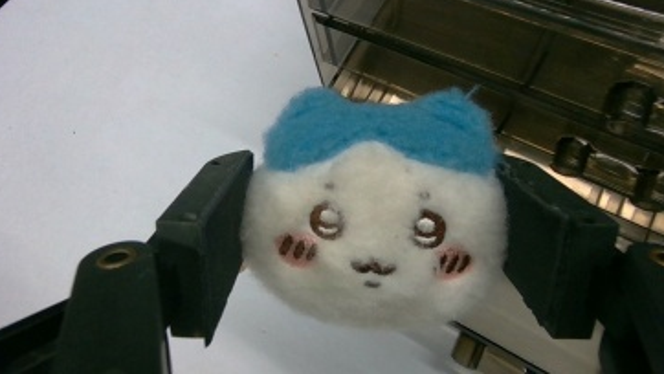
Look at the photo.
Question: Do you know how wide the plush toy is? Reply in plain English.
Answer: It's about 4.9 cm across.

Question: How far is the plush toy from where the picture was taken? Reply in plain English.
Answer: 6.6 cm or so.

